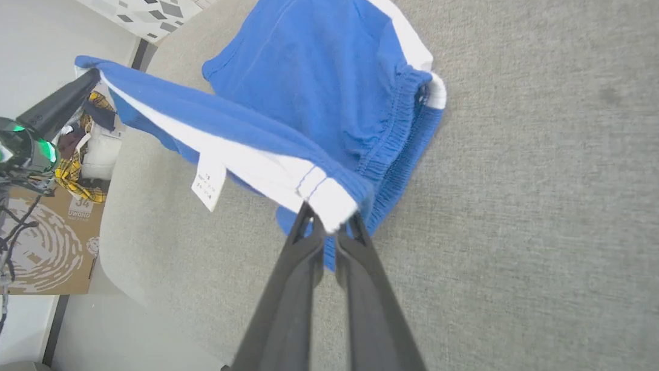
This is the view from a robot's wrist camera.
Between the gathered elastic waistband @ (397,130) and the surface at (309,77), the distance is 10 centimeters.
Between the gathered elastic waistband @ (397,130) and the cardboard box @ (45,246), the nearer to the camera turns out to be the gathered elastic waistband.
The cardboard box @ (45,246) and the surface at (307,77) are 174 centimeters apart.
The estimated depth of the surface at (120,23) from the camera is 138 centimeters.
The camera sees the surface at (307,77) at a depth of 24 centimeters.
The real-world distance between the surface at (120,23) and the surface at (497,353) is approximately 188 centimeters.
